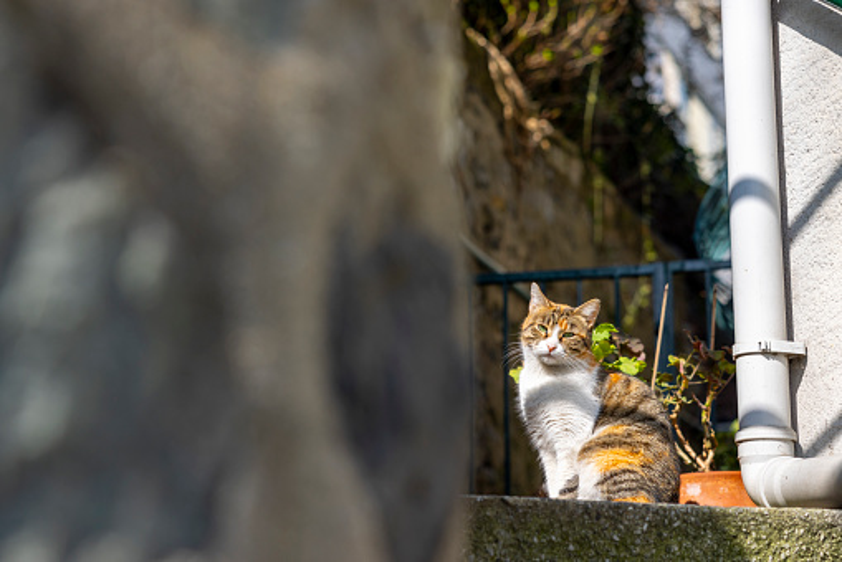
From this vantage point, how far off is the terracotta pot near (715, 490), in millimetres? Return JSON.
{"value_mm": 2282}
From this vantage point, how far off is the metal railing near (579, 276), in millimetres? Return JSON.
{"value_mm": 3162}
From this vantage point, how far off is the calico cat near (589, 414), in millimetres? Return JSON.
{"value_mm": 2533}
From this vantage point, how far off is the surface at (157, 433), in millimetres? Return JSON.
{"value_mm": 1054}
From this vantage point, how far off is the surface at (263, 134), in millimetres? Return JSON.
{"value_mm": 1064}
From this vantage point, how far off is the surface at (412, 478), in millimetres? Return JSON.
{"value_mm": 1077}
